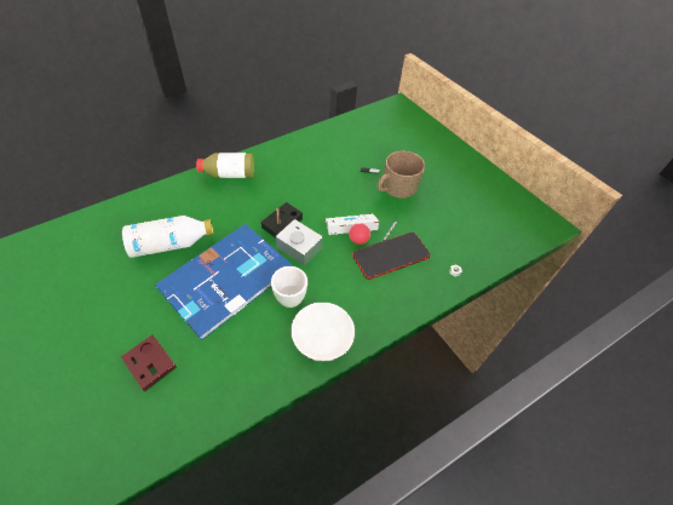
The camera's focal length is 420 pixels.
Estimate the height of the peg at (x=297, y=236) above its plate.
0.6 centimetres

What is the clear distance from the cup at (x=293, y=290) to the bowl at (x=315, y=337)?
1.9 centimetres

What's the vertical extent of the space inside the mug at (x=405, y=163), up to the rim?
6.4 centimetres

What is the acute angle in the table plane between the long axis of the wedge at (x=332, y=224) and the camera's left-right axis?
10 deg

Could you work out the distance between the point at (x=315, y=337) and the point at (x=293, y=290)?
10.2 centimetres

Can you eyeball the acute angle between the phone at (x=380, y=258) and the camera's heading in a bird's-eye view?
61 deg

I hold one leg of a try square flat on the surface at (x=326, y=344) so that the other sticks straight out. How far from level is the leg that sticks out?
90 deg

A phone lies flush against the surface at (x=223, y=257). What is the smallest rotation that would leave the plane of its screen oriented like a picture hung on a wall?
90 deg

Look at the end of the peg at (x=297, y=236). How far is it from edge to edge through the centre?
2.9 centimetres

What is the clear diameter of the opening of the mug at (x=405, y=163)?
7.8 centimetres

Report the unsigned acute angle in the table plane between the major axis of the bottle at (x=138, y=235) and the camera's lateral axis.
16 deg

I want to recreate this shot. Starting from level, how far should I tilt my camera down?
53 deg

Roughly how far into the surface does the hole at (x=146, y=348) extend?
0.6 centimetres

